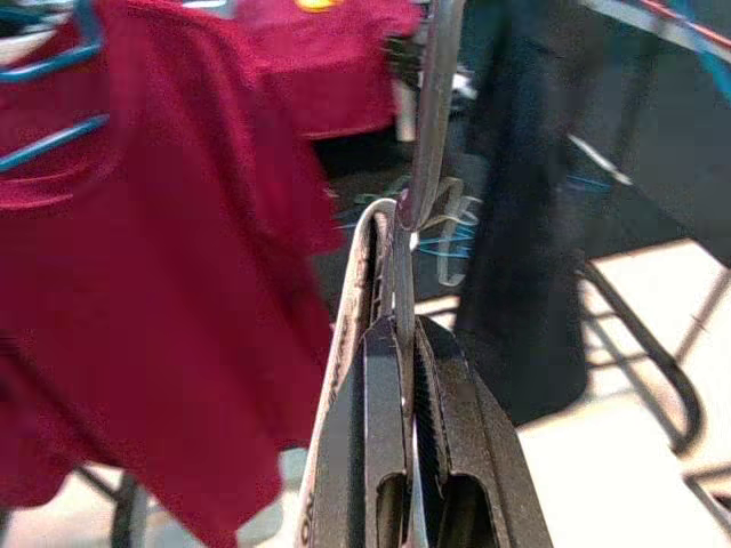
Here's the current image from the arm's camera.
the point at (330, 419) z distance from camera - 3 in
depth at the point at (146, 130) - 16 in
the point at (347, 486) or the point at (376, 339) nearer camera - the point at (347, 486)
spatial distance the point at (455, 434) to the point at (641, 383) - 44 in
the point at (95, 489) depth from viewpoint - 28 in
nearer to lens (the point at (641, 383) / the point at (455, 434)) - the point at (455, 434)
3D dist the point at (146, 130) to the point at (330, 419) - 16 in
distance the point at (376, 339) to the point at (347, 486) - 1 in
